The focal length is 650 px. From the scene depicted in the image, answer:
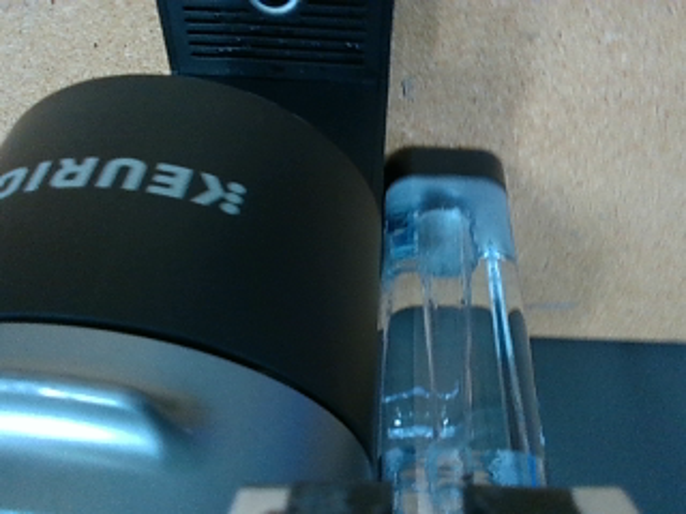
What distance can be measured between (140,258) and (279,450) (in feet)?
0.149

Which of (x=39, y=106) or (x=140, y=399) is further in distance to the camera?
(x=39, y=106)

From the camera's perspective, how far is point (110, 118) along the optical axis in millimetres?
154

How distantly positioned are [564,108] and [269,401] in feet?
1.086

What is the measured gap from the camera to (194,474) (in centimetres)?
10.7

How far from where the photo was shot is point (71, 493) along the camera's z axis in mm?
99

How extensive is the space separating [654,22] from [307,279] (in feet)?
0.981

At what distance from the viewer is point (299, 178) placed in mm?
161

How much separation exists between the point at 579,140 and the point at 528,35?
84mm

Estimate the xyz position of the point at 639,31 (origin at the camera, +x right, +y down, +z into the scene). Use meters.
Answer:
(0.155, -0.122, 0.358)

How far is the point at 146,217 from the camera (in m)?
0.134

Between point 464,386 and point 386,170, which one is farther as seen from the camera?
point 386,170

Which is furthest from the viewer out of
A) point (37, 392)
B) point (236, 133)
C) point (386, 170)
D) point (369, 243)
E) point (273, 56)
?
point (386, 170)

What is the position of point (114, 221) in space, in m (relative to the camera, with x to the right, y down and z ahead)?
(-0.048, -0.007, 0.132)

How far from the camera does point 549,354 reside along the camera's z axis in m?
0.566

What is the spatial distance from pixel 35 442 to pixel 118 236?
45 millimetres

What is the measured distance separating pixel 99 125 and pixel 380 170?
18.0 centimetres

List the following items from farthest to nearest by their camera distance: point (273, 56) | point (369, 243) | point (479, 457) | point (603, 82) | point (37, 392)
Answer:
1. point (603, 82)
2. point (273, 56)
3. point (479, 457)
4. point (369, 243)
5. point (37, 392)

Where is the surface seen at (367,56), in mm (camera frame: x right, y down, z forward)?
(7, -105, 345)

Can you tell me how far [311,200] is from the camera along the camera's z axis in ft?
0.528

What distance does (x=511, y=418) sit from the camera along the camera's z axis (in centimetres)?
30.8

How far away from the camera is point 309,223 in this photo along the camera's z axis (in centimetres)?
15.6
